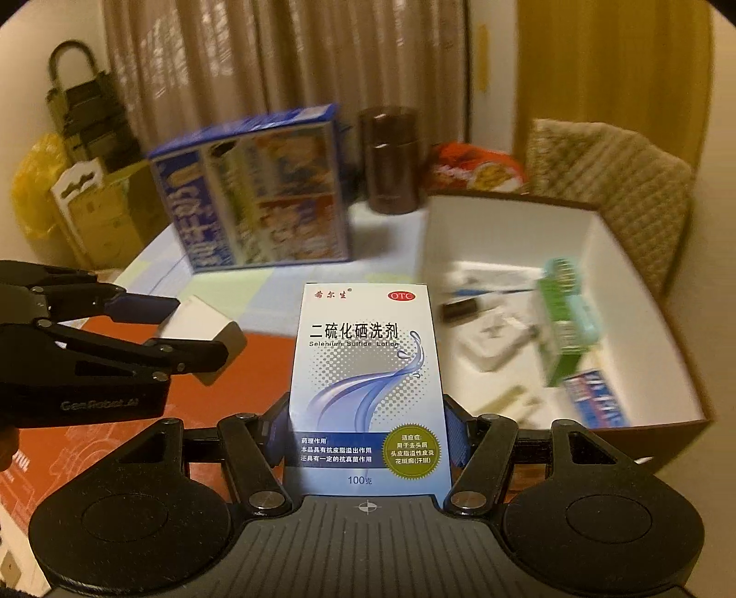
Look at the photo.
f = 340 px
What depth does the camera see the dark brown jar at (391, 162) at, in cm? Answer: approximately 55.6cm
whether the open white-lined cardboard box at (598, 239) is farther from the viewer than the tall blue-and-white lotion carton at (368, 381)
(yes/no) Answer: yes
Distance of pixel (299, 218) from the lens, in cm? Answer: approximately 46.5cm
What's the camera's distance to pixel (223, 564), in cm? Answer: approximately 3.9cm
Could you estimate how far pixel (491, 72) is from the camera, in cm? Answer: approximately 69.6cm
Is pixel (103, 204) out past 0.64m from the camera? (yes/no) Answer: yes
